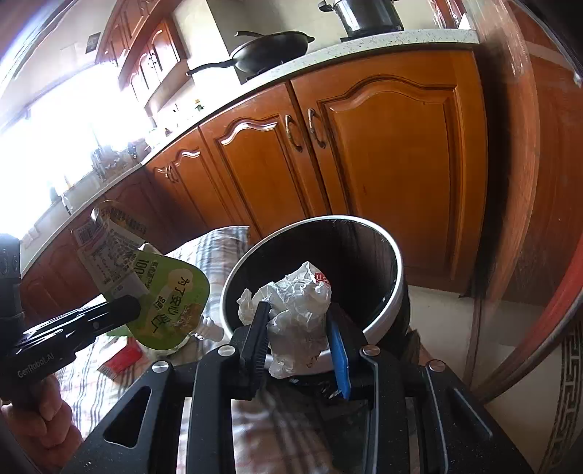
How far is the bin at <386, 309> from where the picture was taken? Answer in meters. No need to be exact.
~0.16 m
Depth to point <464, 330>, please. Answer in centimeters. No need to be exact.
~53 cm
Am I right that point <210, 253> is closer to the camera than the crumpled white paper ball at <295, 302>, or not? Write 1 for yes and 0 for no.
0
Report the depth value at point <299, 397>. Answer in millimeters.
~190 mm
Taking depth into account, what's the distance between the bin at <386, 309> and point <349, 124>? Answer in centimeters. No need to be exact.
~47 cm
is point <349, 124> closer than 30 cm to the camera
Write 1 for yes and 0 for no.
0
